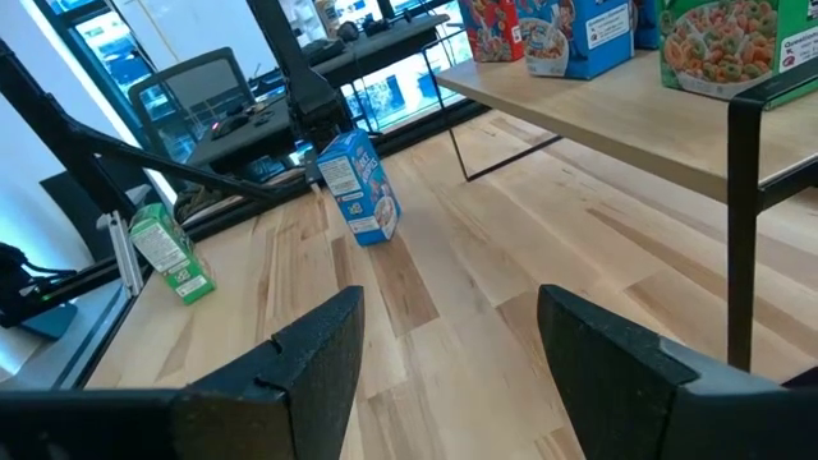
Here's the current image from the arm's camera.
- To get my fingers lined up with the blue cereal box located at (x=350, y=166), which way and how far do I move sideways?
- left by 8.5 centimeters
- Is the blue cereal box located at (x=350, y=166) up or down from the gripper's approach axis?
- down
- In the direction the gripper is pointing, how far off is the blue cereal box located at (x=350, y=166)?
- 35.7 centimeters
